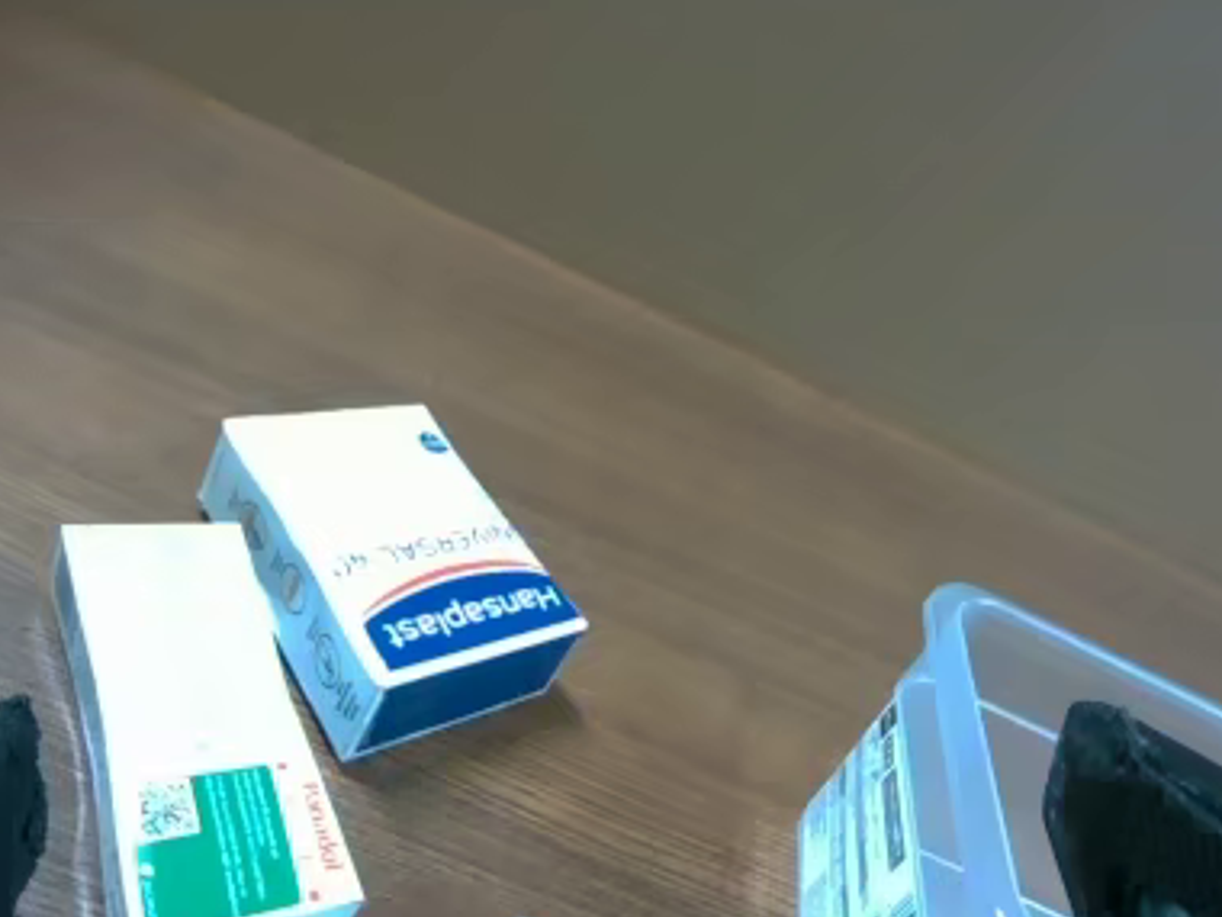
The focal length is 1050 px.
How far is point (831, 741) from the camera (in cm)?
38.6
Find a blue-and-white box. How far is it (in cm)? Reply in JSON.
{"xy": [397, 577], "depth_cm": 29.9}
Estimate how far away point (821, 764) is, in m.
0.372
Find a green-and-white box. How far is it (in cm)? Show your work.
Location: (204, 770)
Edges: (88, 759), (300, 724)
Size in pixels = sqrt((300 - 88)^2 + (759 - 724)^2) = 215 px
Physical size: about 4.9 cm
Depth = focal length * physical size / size in pixels = 1050 * 4.9 / 215 = 23.9 cm
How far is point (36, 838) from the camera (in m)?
0.095
